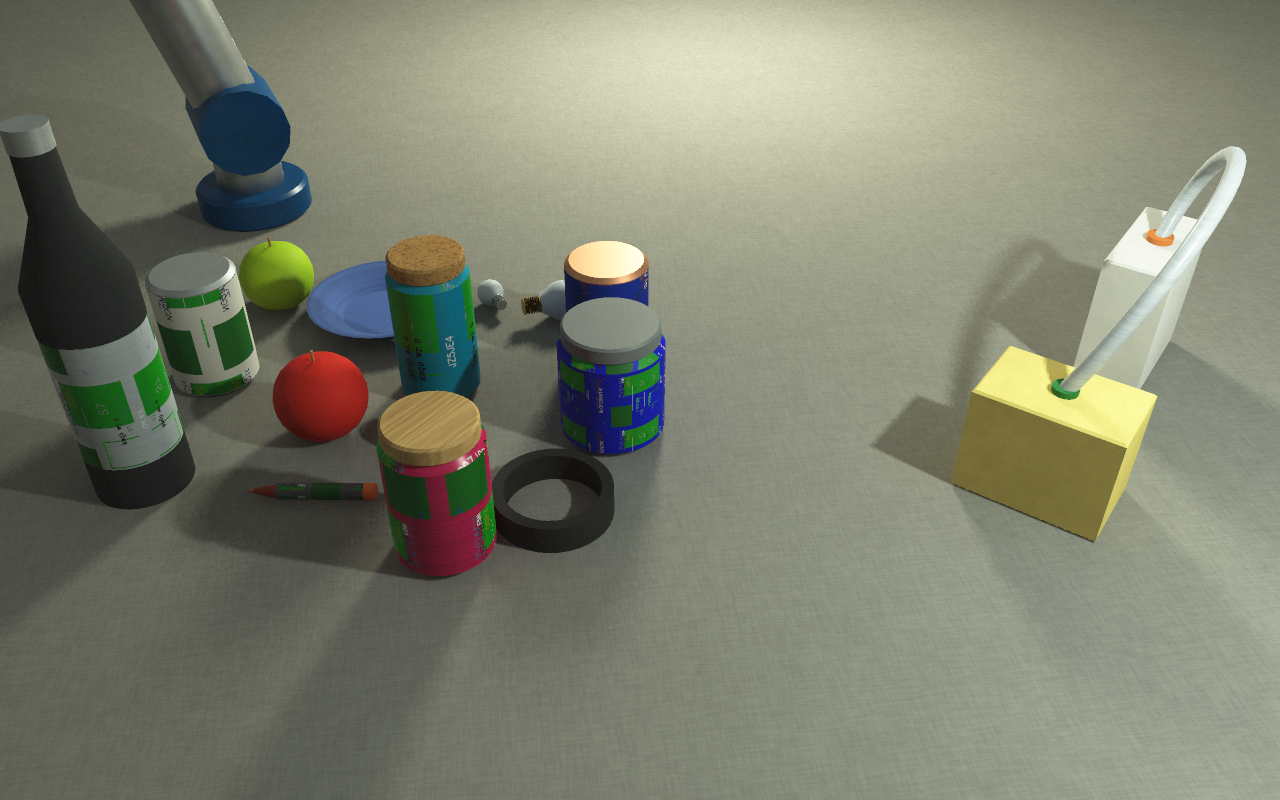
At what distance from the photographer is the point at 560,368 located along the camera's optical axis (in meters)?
0.888

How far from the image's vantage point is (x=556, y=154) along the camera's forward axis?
4.593 feet

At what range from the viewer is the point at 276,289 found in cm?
105.8

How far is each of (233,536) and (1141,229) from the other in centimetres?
80.4

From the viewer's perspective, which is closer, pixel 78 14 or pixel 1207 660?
pixel 1207 660

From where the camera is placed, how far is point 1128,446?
78.0cm

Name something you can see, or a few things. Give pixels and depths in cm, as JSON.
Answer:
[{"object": "jar", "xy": [611, 375], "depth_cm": 86.0}]

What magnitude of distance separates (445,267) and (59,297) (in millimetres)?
280

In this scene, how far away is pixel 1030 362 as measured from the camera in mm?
858

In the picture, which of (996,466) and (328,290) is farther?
(328,290)

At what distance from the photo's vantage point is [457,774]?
668mm

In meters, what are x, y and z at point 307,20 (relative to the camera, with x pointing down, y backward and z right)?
(-0.632, -1.831, -0.554)

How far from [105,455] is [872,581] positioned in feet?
1.899

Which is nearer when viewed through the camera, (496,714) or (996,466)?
(496,714)

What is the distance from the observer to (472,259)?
1.180 meters

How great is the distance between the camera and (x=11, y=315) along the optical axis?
3.569 ft

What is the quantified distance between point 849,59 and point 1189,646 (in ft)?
3.816

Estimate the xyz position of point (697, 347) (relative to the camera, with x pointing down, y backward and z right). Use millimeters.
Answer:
(-50, -1045, 55)
